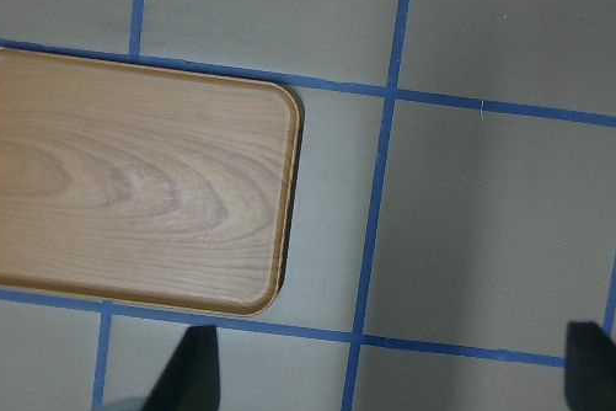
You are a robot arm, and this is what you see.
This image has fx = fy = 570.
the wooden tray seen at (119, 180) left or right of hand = Left
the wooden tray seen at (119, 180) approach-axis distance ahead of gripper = 0.376 m
